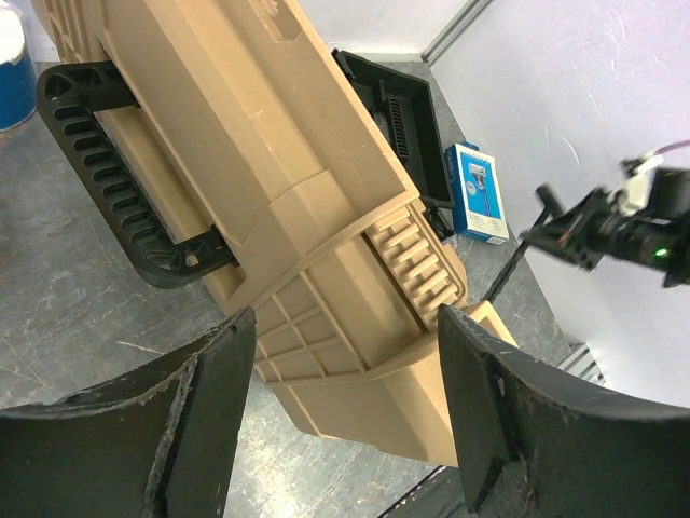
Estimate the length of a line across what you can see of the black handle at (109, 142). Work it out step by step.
Real span ~ 13.9 cm
Endpoints: (61, 65), (195, 279)
Span in the image = sqrt((195 - 61)**2 + (279 - 65)**2) = 252 px
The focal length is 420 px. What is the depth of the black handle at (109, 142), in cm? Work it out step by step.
Depth = focal length * real span / span in the image = 420 * 13.9 / 252 = 23.2 cm
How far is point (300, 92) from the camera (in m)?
0.178
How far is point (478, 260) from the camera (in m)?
0.815
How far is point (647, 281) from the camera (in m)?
0.766
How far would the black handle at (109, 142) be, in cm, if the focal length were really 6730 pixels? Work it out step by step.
Depth = focal length * real span / span in the image = 6730 * 13.9 / 252 = 371.2 cm
